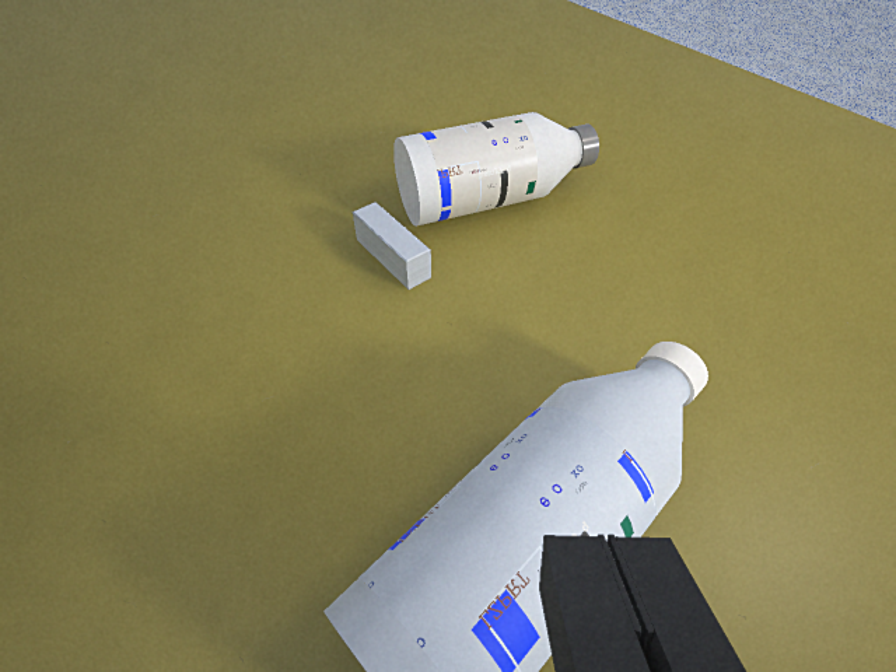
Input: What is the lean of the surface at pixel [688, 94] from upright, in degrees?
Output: 90
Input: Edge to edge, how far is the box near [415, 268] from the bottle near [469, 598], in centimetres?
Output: 12.6
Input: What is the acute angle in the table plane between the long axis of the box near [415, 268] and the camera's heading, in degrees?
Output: 38
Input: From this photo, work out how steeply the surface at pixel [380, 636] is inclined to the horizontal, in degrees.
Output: 13
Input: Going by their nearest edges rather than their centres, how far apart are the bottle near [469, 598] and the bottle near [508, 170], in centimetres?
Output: 15.5
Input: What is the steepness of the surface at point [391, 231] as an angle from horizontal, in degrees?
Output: 0
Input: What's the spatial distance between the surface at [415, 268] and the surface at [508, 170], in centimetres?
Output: 9.5
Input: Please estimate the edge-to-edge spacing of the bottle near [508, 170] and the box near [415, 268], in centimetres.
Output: 1.6
